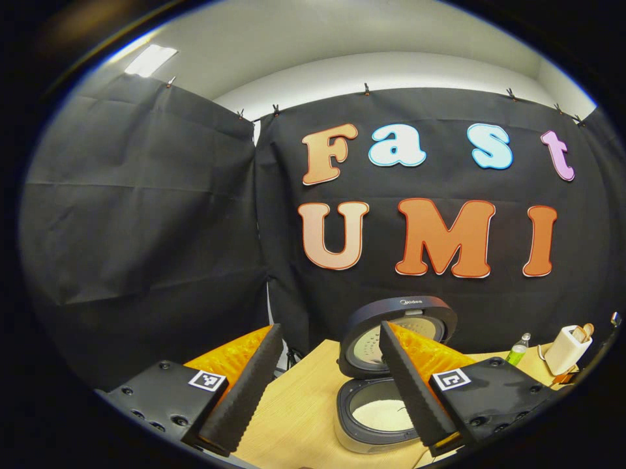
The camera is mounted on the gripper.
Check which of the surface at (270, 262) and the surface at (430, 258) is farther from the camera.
surface at (270, 262)
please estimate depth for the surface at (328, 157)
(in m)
0.877
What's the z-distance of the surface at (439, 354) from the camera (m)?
0.083
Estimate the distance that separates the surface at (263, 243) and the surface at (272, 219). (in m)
0.157
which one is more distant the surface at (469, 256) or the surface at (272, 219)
surface at (272, 219)
